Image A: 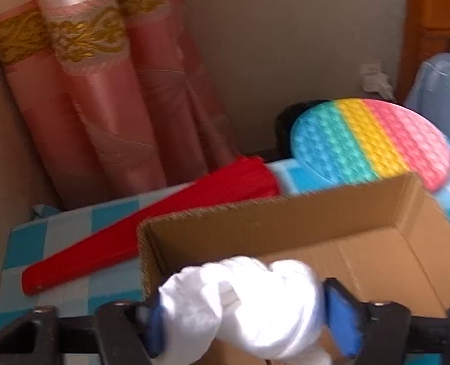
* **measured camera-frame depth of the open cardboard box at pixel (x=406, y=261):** 0.291 metres
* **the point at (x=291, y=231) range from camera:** 0.299 metres
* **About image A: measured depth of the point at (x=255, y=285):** 0.133 metres
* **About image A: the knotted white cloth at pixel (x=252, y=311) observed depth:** 0.128 metres
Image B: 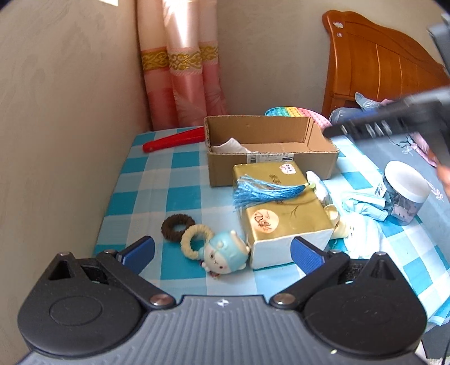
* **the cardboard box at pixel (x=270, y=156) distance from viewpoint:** 0.310 metres
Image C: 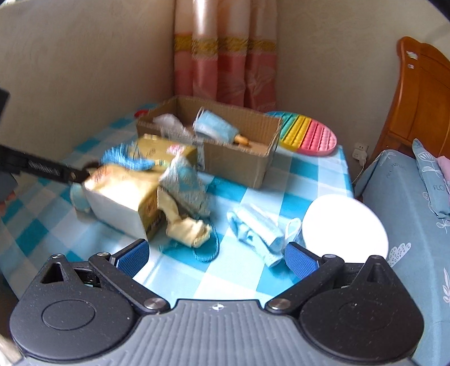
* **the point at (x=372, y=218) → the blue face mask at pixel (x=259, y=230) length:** 0.129 metres
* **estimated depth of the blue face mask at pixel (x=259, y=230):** 0.213 metres
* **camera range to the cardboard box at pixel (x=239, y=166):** 0.296 metres
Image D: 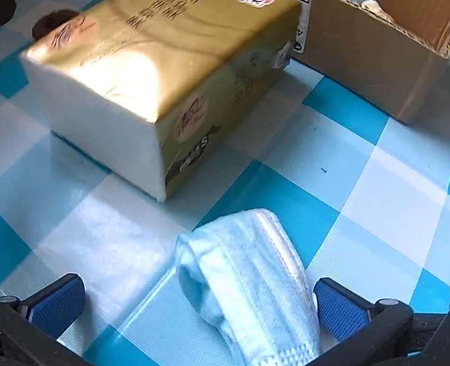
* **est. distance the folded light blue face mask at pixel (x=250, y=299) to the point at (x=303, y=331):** 0.021 metres
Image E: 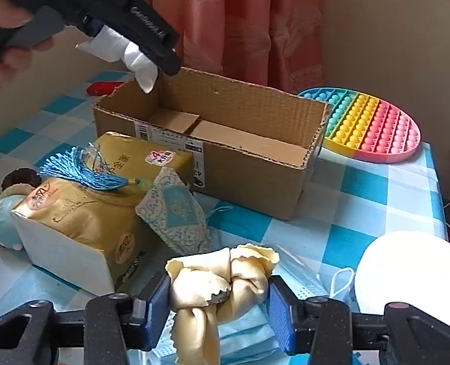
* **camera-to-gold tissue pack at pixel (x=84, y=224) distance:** 0.239 metres
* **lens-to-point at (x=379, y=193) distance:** 0.391 metres
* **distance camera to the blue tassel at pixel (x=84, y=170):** 0.281 metres
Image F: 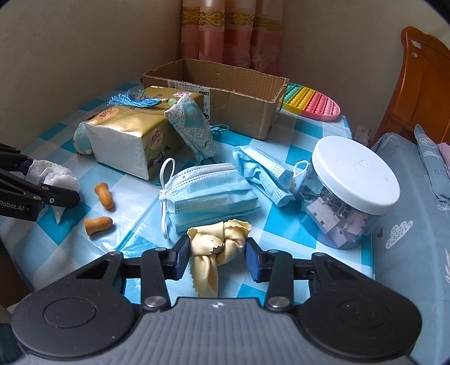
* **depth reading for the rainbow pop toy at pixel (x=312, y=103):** 0.422 metres
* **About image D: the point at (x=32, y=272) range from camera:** 0.150 metres
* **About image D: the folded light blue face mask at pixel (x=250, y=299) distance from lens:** 0.110 metres
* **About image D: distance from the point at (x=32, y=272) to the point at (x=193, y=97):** 0.112 metres
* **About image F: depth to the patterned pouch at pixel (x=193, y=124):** 0.219 metres
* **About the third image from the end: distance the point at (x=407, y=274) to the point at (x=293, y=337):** 0.094 metres
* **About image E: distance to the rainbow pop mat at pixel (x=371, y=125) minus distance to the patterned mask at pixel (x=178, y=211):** 0.232 metres
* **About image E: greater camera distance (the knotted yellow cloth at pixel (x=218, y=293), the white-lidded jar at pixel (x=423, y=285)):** The white-lidded jar
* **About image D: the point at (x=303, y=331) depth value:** 0.106 metres
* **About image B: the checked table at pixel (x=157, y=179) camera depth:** 0.372 metres
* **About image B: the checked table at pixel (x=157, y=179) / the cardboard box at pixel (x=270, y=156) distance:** 0.202 metres
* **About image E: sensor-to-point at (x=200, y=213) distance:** 0.282 metres
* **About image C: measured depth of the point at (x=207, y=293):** 0.190 metres
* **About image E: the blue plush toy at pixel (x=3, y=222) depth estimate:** 0.264 metres
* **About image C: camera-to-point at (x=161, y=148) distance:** 0.277 metres
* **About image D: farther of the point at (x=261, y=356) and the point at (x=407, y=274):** The point at (x=407, y=274)
